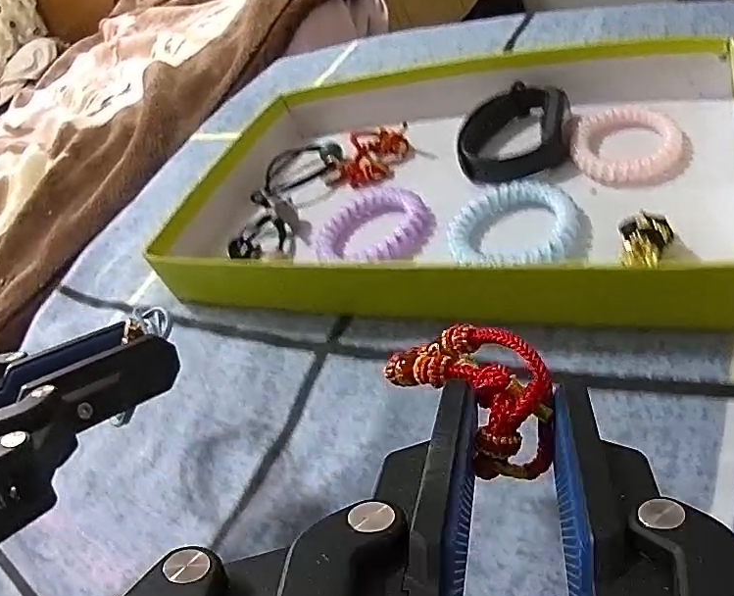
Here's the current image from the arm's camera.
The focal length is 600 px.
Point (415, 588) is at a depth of 7.1 centimeters.
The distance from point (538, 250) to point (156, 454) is 18.2 centimeters.
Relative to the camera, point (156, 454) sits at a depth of 24.7 centimeters.
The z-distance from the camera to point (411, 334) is 22.9 centimeters.
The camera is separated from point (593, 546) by 7.1 centimeters.
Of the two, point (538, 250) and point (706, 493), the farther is point (538, 250).
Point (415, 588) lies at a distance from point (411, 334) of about 16.0 centimeters.
